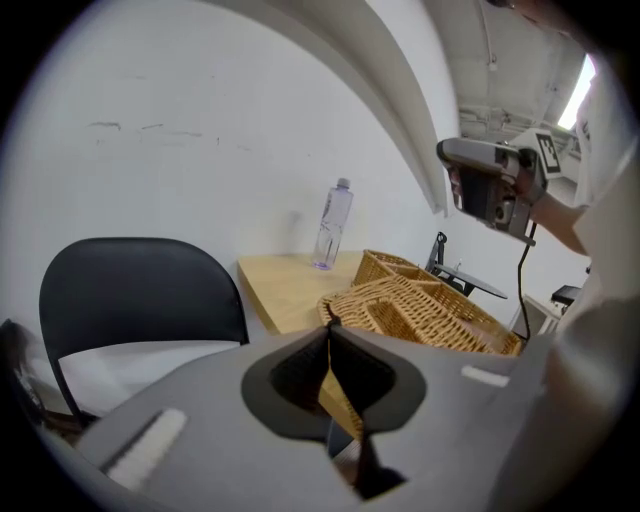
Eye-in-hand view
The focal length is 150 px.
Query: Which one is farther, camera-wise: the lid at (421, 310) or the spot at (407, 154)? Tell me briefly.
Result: It would be the spot at (407, 154).
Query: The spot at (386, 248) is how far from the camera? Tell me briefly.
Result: 0.921 meters from the camera.
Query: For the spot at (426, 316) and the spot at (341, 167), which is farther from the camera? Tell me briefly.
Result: I'd go with the spot at (341, 167).
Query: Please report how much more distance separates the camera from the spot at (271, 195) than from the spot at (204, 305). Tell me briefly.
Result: Something like 0.110 meters.
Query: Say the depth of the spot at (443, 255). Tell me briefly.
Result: Estimated at 2.101 meters.
